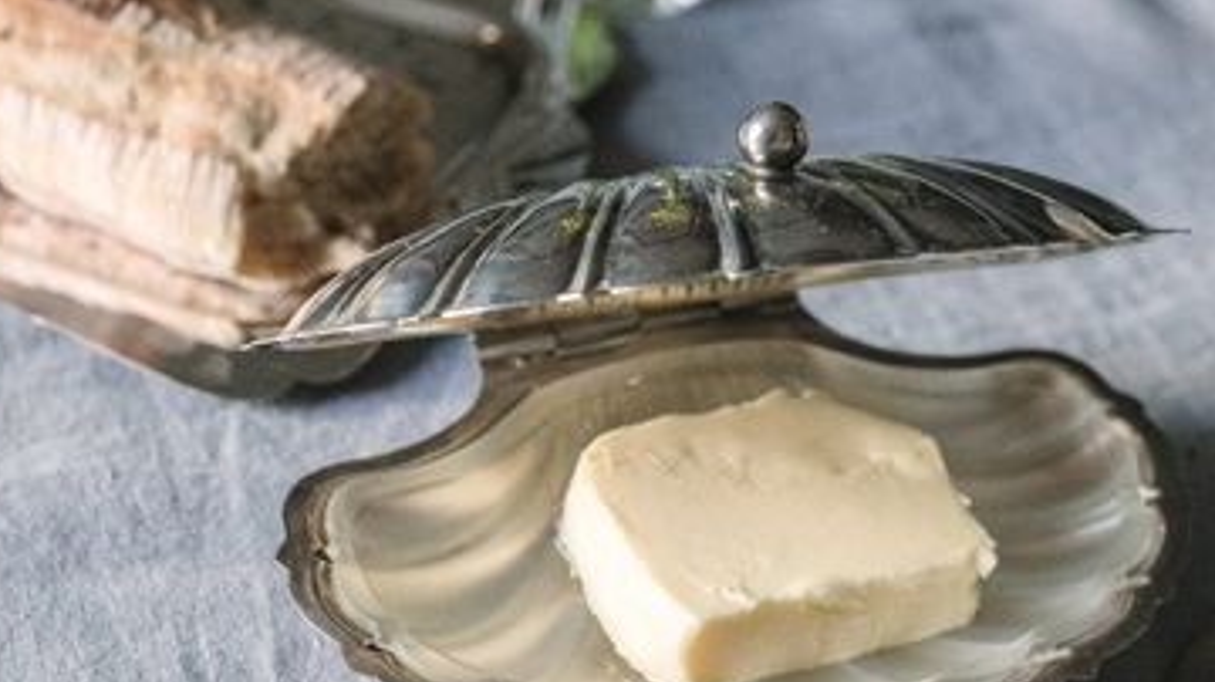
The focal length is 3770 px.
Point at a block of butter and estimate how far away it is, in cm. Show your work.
Location: (767, 538)
Endpoints: (558, 541), (983, 535)
Size in the image = sqrt((983 - 558)^2 + (541 - 535)^2) = 425 px
Physical size ≈ 6.9 cm
Distance from the camera = focal length * physical size / size in the image = 3770 * 6.9 / 425 = 61.2 cm
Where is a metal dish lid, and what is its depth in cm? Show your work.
Location: (703, 241)
Endpoints: (264, 342), (1122, 207)
Size in the image = sqrt((1122 - 264)^2 + (342 - 207)^2) = 869 px
Physical size ≈ 13.7 cm
Distance from the camera = focal length * physical size / size in the image = 3770 * 13.7 / 869 = 59.4 cm
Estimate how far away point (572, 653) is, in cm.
60.9
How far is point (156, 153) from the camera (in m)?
0.708
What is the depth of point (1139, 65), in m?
0.847
